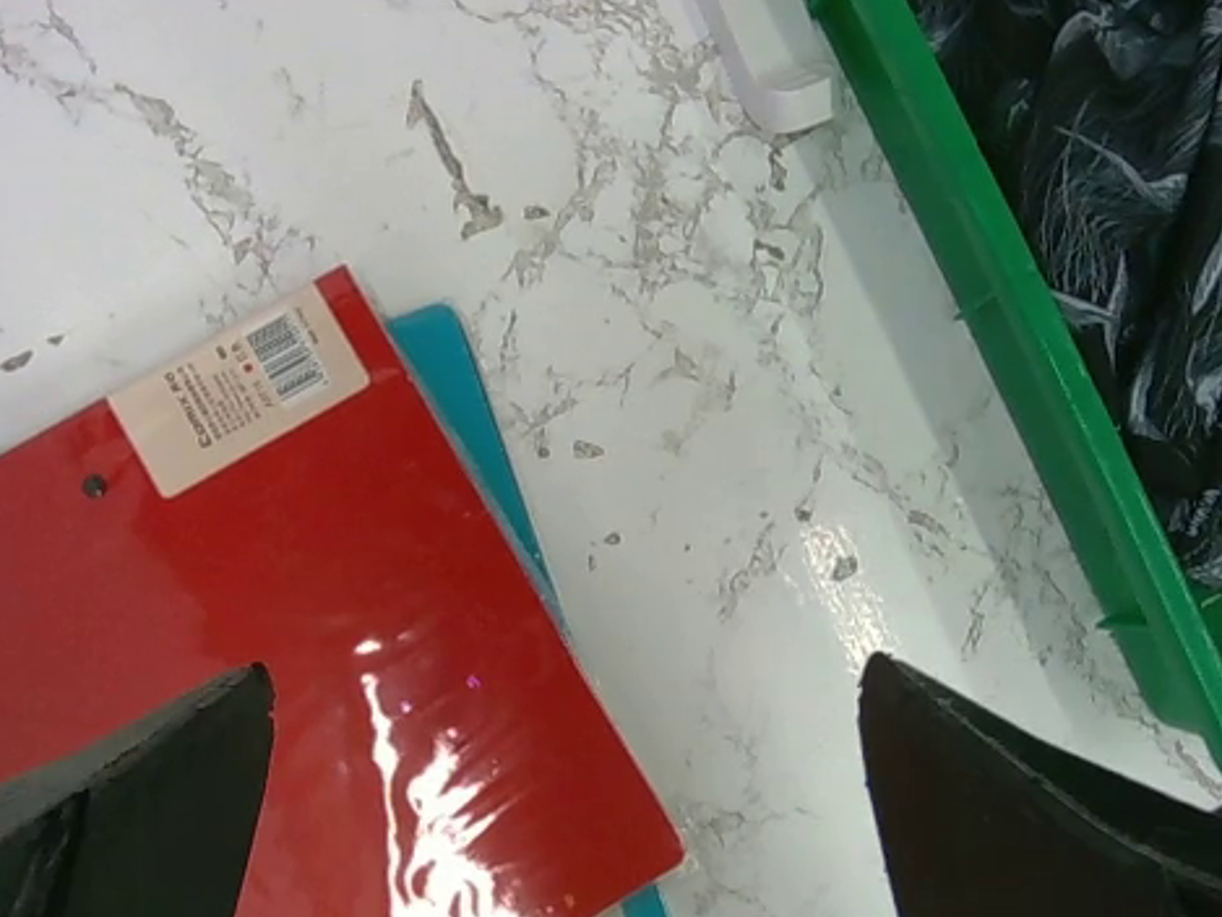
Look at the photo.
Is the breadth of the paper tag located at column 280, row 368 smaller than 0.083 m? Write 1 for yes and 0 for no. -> 1
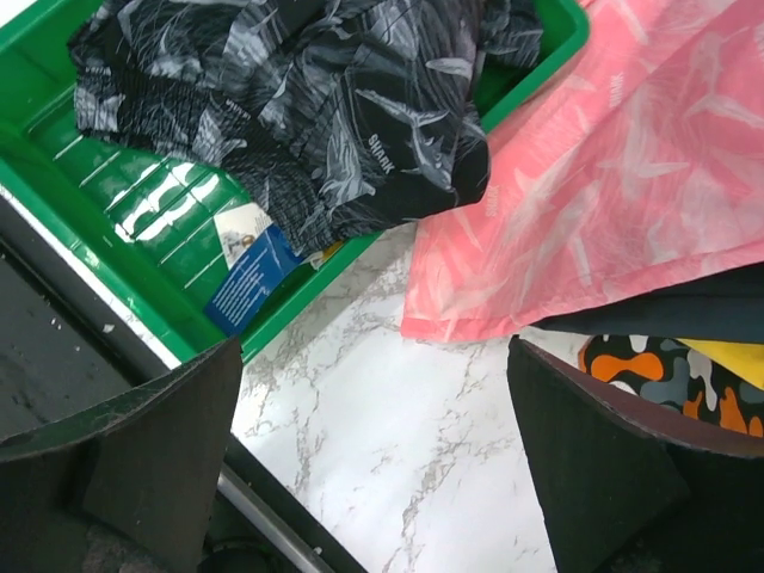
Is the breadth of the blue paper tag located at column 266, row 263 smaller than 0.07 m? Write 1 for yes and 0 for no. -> 1
